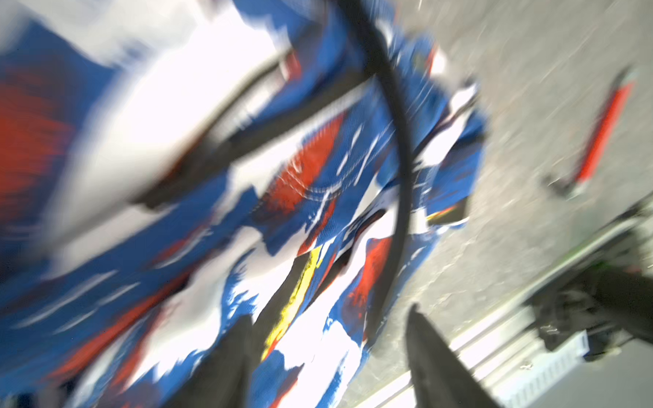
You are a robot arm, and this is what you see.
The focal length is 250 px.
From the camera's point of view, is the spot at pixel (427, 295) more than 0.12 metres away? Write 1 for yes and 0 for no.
1
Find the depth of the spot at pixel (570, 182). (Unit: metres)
Approx. 0.32 metres.
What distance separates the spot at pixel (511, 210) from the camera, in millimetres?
Approx. 290 millimetres.
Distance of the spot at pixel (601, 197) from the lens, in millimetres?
Approx. 335 millimetres.
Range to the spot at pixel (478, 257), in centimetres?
Approx. 28 centimetres.
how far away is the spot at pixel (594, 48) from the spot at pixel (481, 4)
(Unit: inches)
Approx. 7 inches.
